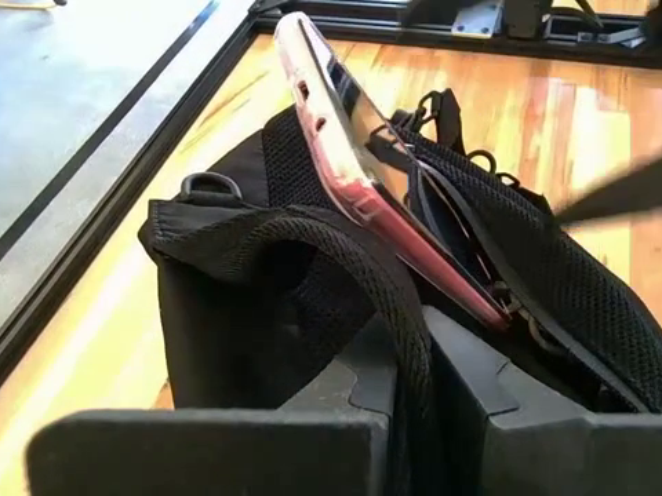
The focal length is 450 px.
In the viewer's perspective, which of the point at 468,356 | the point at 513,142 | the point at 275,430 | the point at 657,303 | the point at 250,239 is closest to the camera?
the point at 275,430

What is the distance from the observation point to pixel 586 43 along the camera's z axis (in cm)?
57.8

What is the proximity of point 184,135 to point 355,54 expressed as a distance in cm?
27.6

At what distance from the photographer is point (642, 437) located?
0.107ft

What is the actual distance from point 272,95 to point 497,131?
30.2 centimetres

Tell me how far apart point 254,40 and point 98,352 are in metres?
0.511

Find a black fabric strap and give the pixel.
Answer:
(363,281)

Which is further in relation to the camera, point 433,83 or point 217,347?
point 433,83

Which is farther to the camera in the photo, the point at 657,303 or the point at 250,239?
the point at 657,303

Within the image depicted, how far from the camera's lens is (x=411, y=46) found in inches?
25.77

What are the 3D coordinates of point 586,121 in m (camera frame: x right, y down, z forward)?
(0.309, -0.153, 0.515)

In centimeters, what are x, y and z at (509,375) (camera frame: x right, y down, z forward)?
(2.8, 2.0, 6.7)

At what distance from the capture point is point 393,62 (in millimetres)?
639

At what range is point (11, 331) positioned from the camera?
448mm

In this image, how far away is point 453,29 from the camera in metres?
0.635

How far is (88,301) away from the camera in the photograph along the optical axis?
46.6cm

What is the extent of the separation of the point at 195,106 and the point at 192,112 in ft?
0.035

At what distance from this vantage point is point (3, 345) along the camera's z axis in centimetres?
43.8
